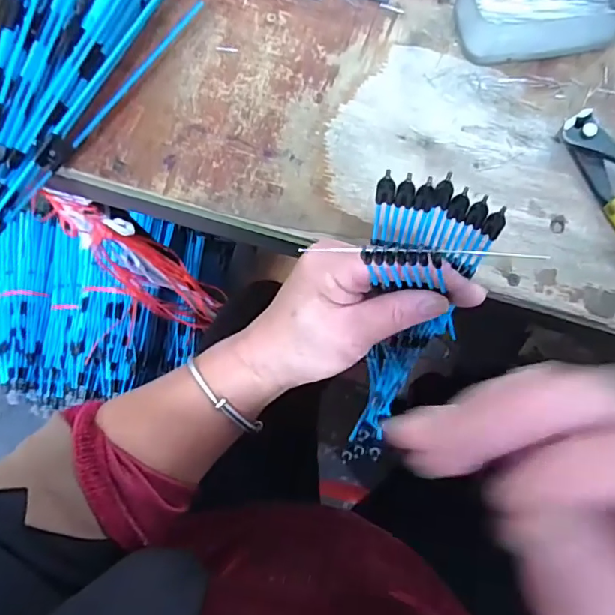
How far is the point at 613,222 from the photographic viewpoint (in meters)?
0.322

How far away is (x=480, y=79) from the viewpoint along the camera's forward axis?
35.8 centimetres

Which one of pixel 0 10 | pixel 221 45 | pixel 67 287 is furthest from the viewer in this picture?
pixel 67 287

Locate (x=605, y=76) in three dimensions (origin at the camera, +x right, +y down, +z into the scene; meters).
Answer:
(0.216, -0.166, 0.355)

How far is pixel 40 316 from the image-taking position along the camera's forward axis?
856 millimetres

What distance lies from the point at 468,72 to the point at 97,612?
0.386 m

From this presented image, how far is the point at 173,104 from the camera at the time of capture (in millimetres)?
362

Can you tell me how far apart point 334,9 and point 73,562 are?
1.281 feet

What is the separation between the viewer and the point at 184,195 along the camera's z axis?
34.6 cm

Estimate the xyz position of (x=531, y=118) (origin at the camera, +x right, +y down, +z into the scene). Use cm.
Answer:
(15.9, -13.3, 35.0)

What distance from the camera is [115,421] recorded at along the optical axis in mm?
278

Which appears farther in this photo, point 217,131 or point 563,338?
point 563,338

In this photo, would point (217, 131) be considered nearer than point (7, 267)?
Yes

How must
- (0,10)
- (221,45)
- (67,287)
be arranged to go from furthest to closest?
(67,287) > (221,45) > (0,10)

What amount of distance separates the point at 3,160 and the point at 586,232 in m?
0.370

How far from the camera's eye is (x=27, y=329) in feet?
2.762

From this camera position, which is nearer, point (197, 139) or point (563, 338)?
point (197, 139)

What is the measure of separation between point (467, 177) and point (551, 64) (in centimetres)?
10.8

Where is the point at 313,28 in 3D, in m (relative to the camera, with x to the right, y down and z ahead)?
(0.006, -0.198, 0.372)

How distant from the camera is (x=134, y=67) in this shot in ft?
1.206

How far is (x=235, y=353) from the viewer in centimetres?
27.2

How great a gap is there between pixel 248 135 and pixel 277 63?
0.191ft

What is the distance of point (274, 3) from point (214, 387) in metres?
0.284
